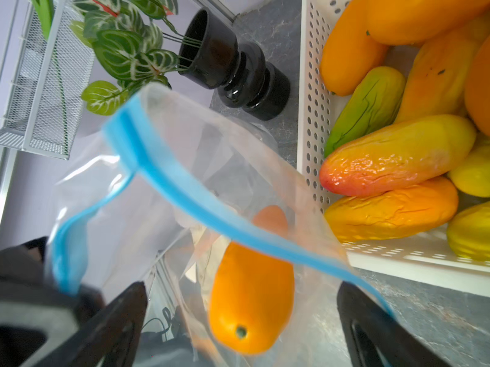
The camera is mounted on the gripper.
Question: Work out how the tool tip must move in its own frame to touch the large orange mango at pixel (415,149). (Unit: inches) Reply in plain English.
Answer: It needs 5.3 inches right, 1.4 inches up and 3.5 inches forward.

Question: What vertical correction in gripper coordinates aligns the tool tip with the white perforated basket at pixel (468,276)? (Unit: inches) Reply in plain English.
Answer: In the gripper frame, the vertical correction needed to align with the white perforated basket at pixel (468,276) is 0.8 inches down.

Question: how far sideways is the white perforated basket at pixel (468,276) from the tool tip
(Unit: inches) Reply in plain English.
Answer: 5.6 inches right or so.

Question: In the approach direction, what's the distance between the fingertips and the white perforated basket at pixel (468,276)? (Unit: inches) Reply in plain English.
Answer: Roughly 1.1 inches.

